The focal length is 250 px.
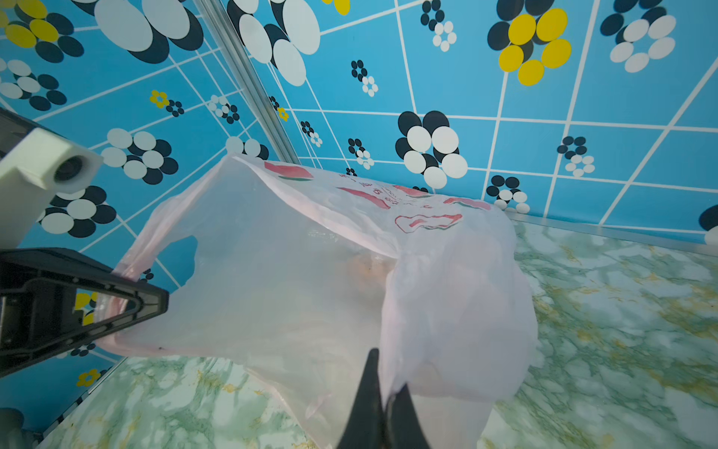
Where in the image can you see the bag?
[291,272]

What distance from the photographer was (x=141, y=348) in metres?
0.19

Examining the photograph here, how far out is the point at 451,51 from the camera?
0.40 meters

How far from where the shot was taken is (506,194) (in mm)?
506

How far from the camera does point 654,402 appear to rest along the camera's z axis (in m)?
0.26

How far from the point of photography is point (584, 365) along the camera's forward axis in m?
0.30

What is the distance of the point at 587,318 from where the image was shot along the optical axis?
0.33 meters

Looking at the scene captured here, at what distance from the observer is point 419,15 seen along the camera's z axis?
15.37 inches

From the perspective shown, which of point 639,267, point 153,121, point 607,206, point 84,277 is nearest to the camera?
point 84,277

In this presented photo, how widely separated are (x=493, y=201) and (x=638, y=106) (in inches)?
9.79

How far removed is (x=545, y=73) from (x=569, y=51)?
3.3 cm

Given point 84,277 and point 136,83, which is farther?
point 136,83

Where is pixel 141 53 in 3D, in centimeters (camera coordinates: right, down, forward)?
(-46.9, -30.3, 49.1)

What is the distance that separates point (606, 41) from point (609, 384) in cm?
38.2

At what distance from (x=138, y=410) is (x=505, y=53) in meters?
0.77

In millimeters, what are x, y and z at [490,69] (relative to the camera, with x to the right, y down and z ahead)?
(170, -216, 388)

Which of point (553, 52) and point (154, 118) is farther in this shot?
point (154, 118)

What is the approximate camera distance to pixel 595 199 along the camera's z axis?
0.42m
